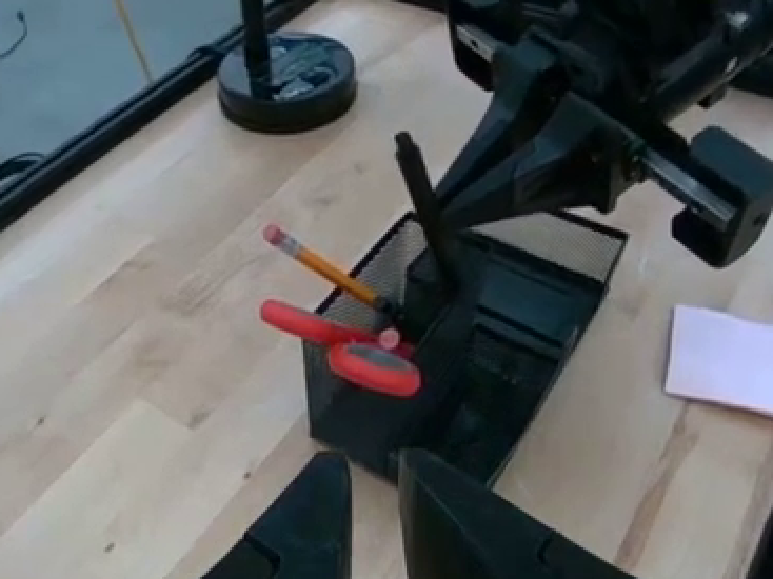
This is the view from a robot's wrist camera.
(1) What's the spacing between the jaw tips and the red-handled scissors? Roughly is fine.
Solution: approx. 16 centimetres
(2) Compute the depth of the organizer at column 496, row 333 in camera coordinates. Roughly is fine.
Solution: approx. 41 centimetres
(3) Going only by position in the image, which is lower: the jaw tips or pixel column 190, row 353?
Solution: the jaw tips
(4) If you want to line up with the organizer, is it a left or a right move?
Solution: right
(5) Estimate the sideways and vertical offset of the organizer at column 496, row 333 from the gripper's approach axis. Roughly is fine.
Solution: 10 centimetres to the right, 7 centimetres down
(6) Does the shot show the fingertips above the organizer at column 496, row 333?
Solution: no
